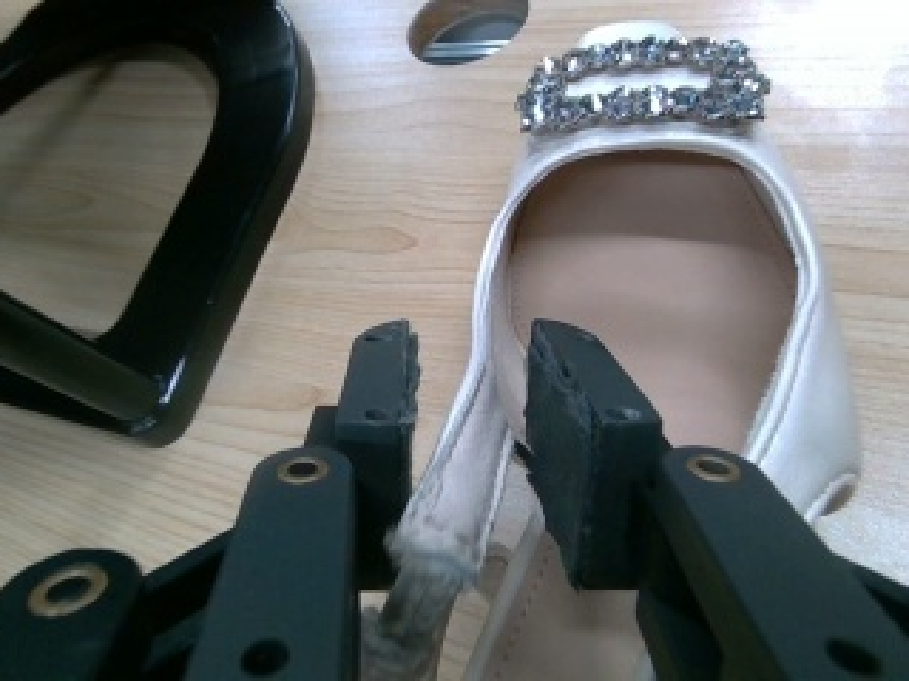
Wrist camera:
Q: Can u tell how long the rhinestone buckle is
A: Around 53 mm
Q: How far away from the viewer does the rhinestone buckle sit?
A: Around 128 mm
